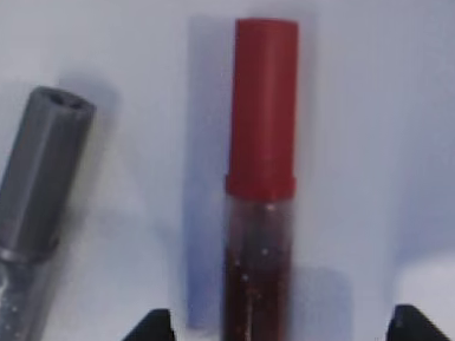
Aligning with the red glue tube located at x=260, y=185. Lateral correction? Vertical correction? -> left: 3 mm, up: 31 mm
